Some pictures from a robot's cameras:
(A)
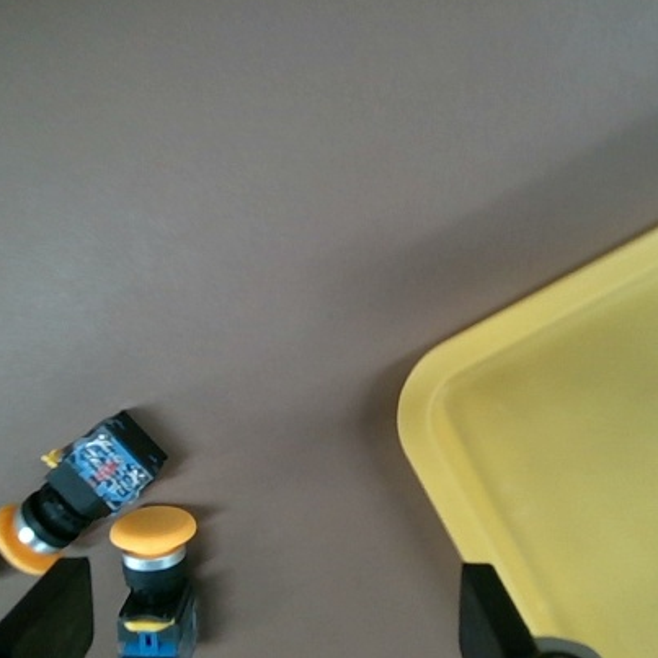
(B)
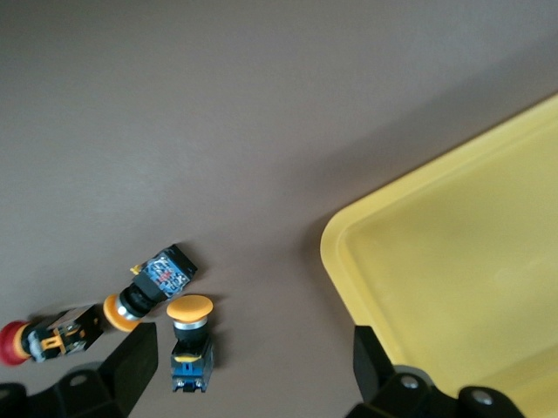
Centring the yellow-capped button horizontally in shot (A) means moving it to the right.
